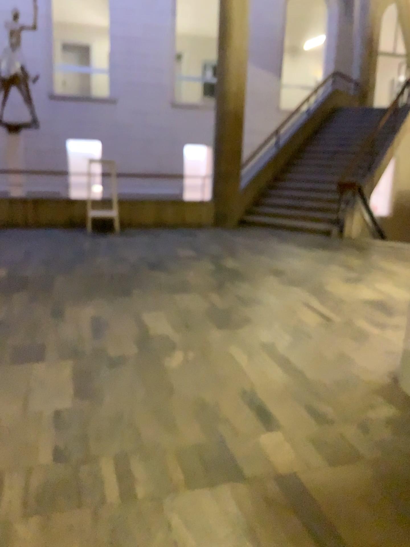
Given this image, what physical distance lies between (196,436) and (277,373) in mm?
887

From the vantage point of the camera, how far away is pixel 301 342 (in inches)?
140

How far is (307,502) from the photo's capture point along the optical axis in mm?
1896

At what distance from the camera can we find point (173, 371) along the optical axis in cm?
298

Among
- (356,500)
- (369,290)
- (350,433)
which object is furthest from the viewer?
(369,290)

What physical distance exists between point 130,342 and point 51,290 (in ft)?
4.96

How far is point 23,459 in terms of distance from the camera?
6.90ft

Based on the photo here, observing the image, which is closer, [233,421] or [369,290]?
[233,421]

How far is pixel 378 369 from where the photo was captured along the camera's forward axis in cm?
313

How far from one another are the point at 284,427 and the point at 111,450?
89cm

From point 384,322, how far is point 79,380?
8.57ft

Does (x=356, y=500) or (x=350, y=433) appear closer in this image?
(x=356, y=500)

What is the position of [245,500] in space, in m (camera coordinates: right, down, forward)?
(0.17, 0.95, 1.90)

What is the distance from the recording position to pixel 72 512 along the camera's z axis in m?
1.81

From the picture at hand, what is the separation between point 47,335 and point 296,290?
2557 mm

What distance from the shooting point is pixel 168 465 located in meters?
2.09

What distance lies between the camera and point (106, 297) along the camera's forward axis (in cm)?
441

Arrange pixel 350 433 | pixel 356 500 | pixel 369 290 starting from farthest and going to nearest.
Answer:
pixel 369 290 > pixel 350 433 > pixel 356 500

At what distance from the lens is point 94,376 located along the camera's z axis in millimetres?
2883

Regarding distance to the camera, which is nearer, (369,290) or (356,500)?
(356,500)

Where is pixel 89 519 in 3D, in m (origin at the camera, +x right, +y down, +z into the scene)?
(-0.44, 0.96, 1.78)

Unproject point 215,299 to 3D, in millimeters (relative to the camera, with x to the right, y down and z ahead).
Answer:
(112, 307, 4508)

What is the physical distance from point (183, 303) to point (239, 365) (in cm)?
133
